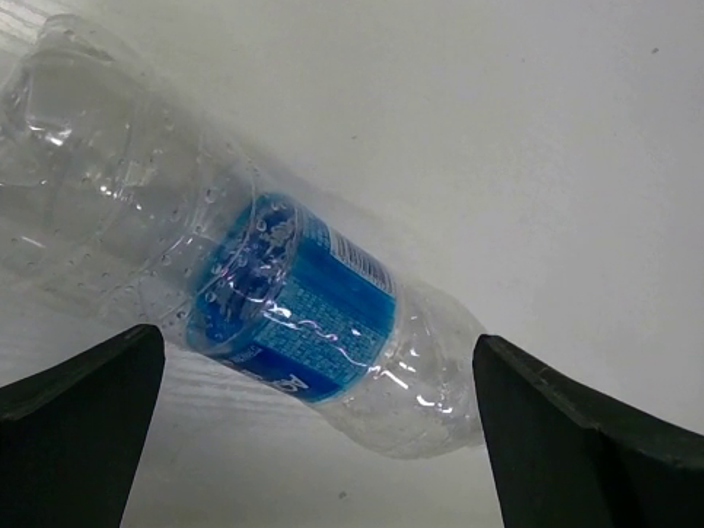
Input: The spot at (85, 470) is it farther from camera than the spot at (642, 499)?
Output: Yes
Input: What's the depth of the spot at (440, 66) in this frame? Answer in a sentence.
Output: Relative to the camera, the spot at (440, 66) sits at a depth of 23.2 cm.
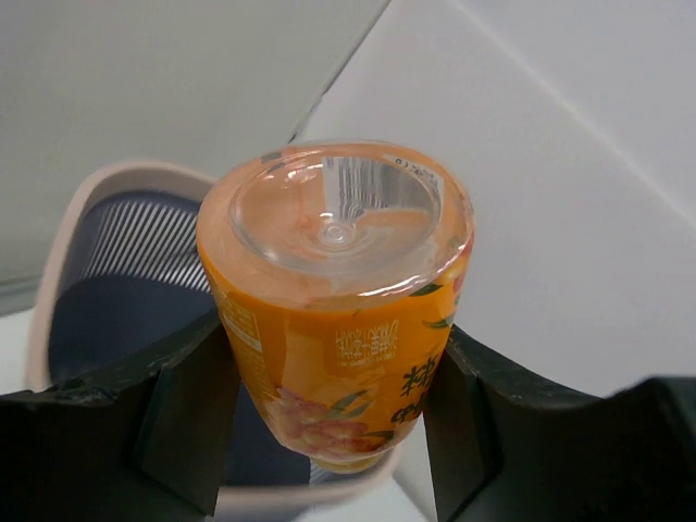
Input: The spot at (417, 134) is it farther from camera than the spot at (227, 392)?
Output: Yes
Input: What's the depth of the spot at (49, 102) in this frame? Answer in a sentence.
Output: Relative to the camera, the spot at (49, 102) sits at a depth of 37.6 cm.
